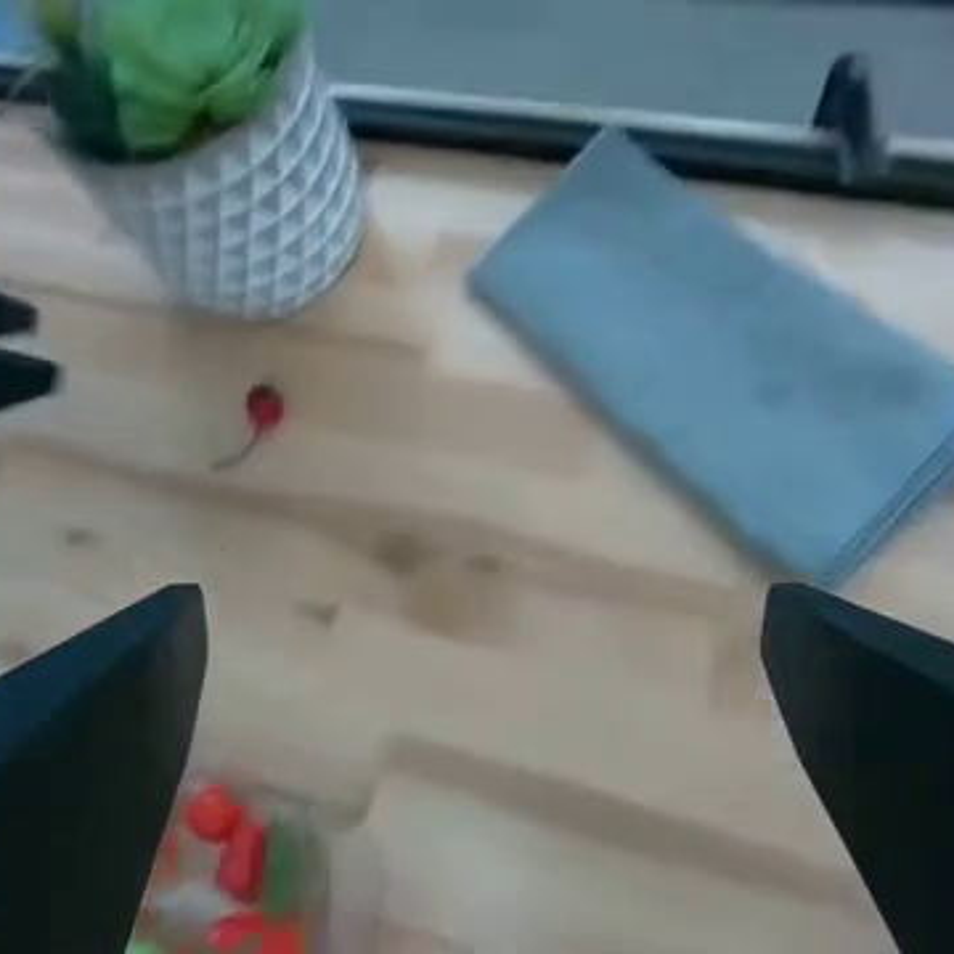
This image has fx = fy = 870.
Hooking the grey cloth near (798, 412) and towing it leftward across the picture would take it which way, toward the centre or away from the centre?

toward the centre

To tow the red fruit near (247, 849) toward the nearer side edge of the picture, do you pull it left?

yes

